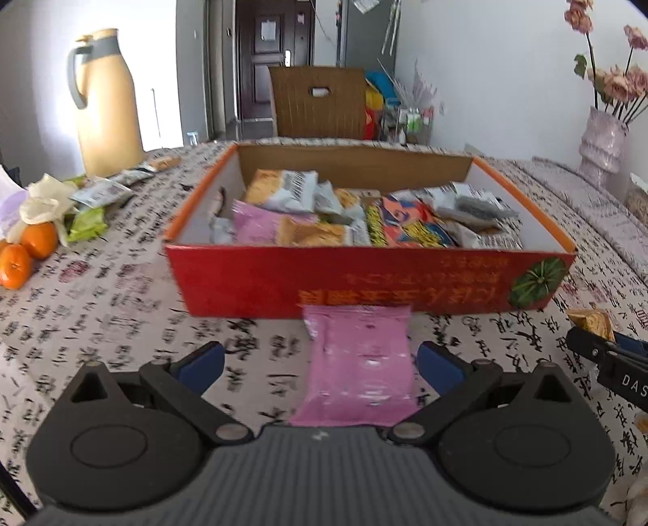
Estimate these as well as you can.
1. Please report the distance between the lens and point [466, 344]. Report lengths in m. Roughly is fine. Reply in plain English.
The distance from the camera to point [466, 344] is 0.21 m.
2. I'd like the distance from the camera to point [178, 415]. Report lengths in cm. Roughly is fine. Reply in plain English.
Point [178, 415] has a depth from the camera of 6 cm.
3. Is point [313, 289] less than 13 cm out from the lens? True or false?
false
